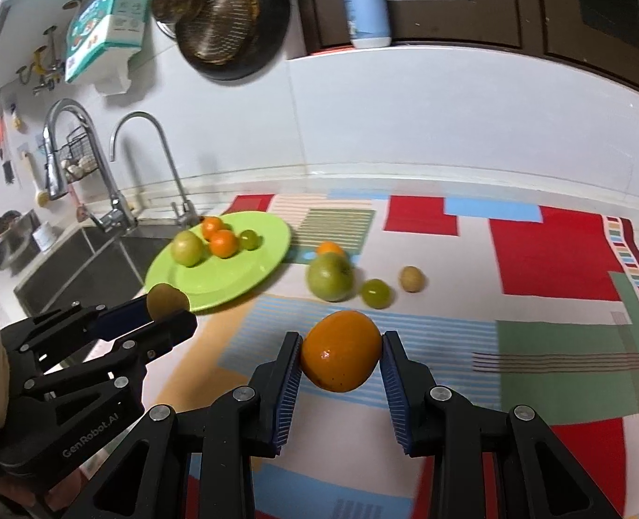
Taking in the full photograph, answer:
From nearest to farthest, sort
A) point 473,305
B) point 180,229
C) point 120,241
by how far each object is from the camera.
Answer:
point 473,305
point 180,229
point 120,241

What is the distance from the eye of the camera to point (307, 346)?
109mm

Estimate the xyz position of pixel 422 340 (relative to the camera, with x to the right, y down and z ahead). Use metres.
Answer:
(0.091, 0.073, 0.240)

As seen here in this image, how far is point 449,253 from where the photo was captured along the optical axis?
1.078 feet

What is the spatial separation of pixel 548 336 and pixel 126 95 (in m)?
0.88

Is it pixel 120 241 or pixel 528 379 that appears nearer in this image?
pixel 528 379

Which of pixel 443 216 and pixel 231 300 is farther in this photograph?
pixel 443 216

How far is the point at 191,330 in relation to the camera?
15.5 cm

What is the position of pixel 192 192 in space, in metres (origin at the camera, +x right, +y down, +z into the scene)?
(-0.290, -0.152, 0.595)

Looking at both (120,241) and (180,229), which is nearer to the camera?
(180,229)

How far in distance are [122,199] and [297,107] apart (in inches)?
19.84

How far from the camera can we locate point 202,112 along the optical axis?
0.47m

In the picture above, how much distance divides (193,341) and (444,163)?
1.384 feet

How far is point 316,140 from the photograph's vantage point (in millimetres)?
448

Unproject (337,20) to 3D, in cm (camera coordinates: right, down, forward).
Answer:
(2.0, -39.8, 35.6)

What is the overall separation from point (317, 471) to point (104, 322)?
17.3 centimetres

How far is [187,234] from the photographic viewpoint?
378mm

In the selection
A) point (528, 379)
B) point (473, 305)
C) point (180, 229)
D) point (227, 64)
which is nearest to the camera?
point (528, 379)

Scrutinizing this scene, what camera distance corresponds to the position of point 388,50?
31.7 cm

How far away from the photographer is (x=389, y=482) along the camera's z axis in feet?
0.49

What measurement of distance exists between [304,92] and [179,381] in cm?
42.8

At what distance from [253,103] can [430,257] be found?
38.2 cm

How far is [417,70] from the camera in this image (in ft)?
1.06
